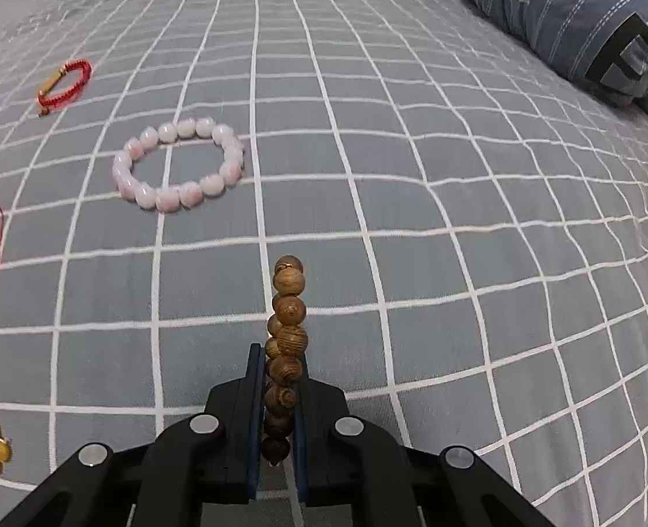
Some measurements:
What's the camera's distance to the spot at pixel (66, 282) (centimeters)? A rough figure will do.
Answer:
13 centimeters
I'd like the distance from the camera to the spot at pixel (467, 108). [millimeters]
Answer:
244 millimeters
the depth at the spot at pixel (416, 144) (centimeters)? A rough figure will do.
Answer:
21 centimeters
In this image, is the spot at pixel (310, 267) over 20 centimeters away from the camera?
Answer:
nope
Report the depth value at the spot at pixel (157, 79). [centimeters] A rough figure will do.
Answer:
23 centimeters
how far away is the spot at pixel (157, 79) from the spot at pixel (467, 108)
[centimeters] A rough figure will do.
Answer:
24 centimeters
